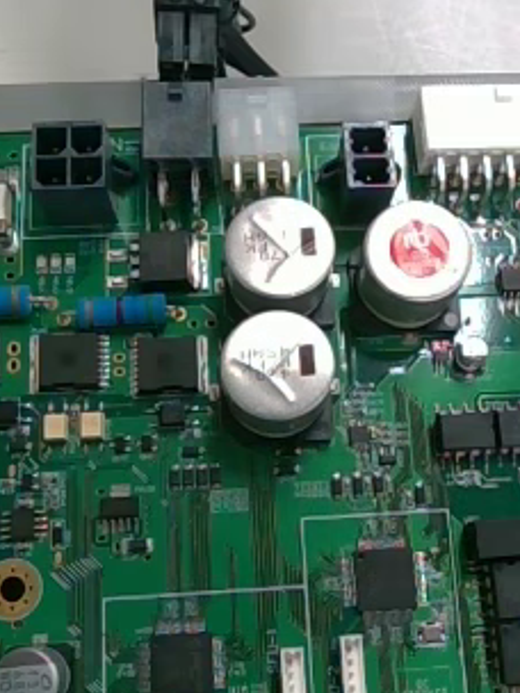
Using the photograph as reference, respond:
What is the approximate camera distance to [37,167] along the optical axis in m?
0.152

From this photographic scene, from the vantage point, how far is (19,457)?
150mm

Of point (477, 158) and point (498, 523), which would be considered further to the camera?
point (477, 158)

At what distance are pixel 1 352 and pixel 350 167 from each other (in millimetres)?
67

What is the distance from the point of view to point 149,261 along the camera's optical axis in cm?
15.6

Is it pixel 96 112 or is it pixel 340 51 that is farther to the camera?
pixel 340 51

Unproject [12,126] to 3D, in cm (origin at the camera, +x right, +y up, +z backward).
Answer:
(-4.5, 4.0, -17.0)

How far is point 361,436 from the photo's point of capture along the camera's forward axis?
0.151m

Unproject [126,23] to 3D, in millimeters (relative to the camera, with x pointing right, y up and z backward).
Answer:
(-51, 125, -356)

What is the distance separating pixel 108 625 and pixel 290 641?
29mm

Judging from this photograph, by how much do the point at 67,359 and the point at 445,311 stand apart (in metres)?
0.065

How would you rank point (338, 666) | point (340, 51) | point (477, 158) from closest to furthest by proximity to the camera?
1. point (338, 666)
2. point (477, 158)
3. point (340, 51)

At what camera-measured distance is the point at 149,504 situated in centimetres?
14.7

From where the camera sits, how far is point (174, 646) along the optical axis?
140mm

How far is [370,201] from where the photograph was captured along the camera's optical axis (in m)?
0.155

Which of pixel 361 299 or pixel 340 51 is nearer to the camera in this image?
pixel 361 299

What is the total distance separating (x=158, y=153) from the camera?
0.154 metres

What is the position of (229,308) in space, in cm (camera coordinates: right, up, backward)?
(-0.5, 0.6, -15.7)

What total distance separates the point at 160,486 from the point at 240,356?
2.7 centimetres

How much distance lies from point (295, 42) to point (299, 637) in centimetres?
27.0

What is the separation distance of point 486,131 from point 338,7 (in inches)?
8.79

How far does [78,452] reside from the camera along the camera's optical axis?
0.492ft

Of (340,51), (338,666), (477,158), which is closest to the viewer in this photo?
(338,666)
